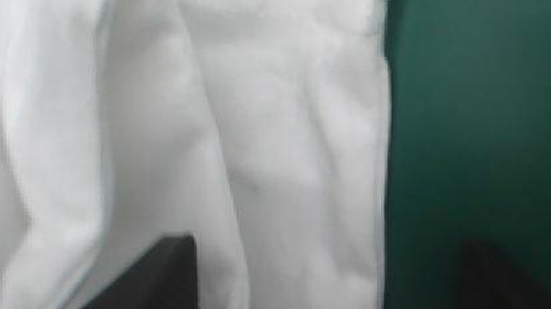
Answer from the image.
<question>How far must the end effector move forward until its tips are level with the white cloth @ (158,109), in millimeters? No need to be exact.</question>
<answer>14mm</answer>
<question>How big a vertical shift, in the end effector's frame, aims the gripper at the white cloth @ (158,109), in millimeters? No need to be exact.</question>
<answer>Up: 29mm</answer>
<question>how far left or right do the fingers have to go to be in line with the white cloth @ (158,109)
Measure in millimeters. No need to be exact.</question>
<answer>Left: 32mm</answer>
